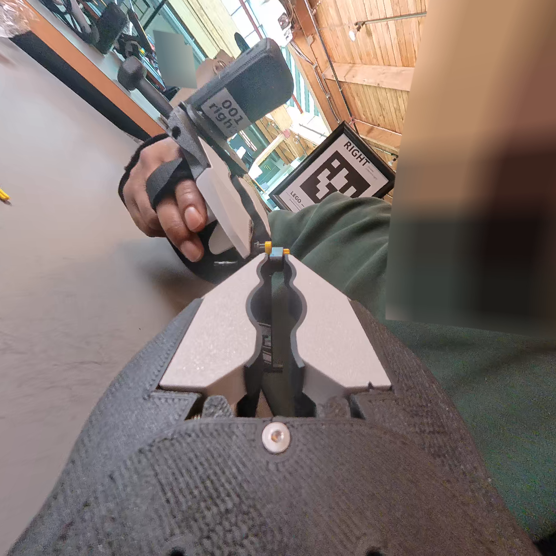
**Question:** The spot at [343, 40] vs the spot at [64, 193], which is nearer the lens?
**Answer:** spot at [64, 193]

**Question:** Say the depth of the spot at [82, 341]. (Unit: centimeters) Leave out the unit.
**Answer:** 15.0

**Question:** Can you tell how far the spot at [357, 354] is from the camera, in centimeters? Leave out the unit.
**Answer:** 7.3

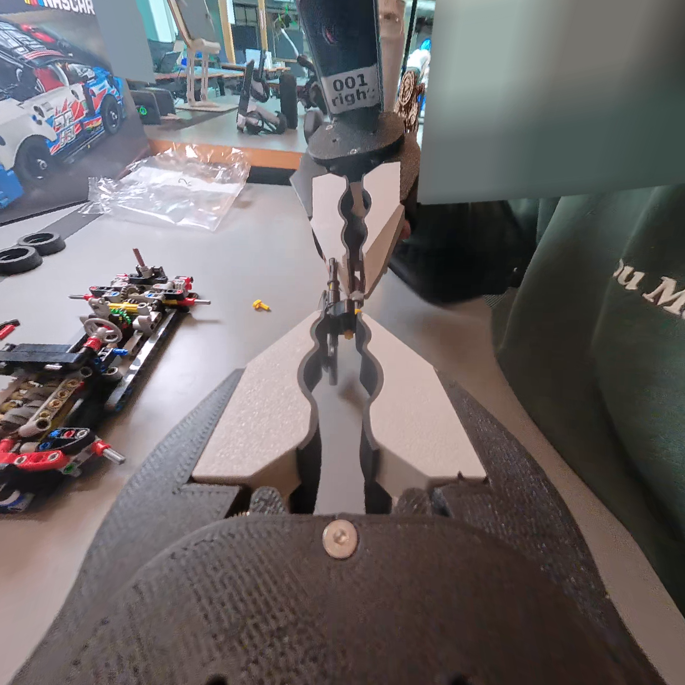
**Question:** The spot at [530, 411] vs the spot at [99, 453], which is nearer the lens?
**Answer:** spot at [99, 453]

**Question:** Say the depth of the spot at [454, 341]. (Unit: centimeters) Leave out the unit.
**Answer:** 30.3

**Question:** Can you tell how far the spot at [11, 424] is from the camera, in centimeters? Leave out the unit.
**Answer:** 17.4

